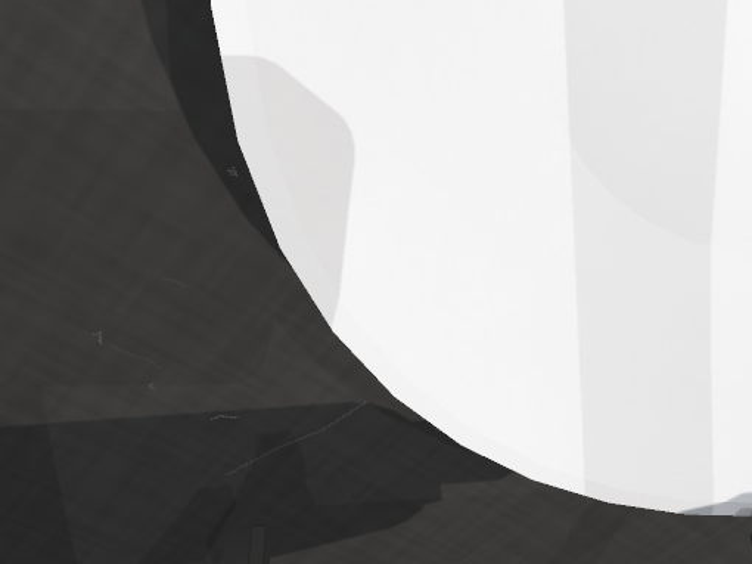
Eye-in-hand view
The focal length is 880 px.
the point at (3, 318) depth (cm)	13
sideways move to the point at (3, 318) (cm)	left: 7
